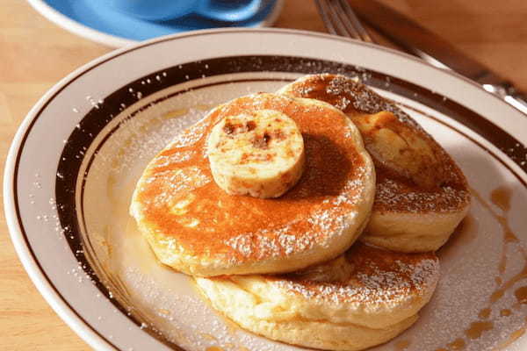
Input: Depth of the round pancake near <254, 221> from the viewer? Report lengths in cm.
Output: 46.4
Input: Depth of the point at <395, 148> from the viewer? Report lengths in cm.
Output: 51.7
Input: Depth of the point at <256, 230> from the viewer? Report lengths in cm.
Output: 46.1
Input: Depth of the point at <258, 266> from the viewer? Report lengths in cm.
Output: 45.5
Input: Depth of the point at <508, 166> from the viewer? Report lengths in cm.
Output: 57.9
